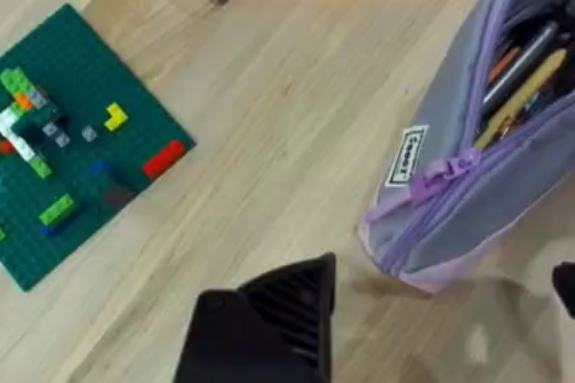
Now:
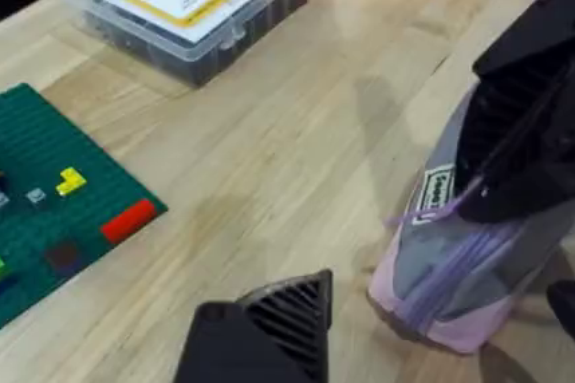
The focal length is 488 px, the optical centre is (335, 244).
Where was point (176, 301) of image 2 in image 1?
[204, 231]
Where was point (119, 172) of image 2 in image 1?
[155, 106]
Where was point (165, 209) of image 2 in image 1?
[194, 144]
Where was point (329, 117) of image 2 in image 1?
[347, 39]
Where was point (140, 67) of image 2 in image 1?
out of view
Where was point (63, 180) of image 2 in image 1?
[109, 115]
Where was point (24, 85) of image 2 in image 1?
[68, 5]
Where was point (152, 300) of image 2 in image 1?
[186, 229]
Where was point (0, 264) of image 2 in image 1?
[70, 202]
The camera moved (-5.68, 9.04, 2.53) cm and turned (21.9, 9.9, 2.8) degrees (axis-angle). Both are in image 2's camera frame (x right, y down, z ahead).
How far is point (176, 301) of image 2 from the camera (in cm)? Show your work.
Same point in image 1: (204, 231)
Lens distortion: small
Corrected for the turn = (204, 231) rotated by (-21.9, -9.9, -2.8) degrees = (98, 442)
Parallax in y = 442 − 301 = 141 px
Pixels from centre = 442 − 244 = 198 px
Depth = (focal length × move down − pixels from centre × move ahead) ÷ parallax = (488 × 9.04 − 198 × 2.53) ÷ 141 = (4411.52 − 500.94) ÷ 141 = 3910.58 ÷ 141 = 27.7 cm
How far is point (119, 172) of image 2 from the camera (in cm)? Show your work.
Same point in image 1: (155, 106)
Lens distortion: small
Corrected for the turn = (155, 106) rotated by (-21.9, -9.9, -2.8) degrees = (56, 305)
Parallax in y = 305 − 172 = 133 px
Pixels from centre = 305 − 244 = 61 px
Depth = (focal length × move down − pixels from centre × move ahead) ÷ parallax = (488 × 9.04 − 61 × 2.53) ÷ 133 = (4411.52 − 154.33) ÷ 133 = 4257.19 ÷ 133 = 32.0 cm
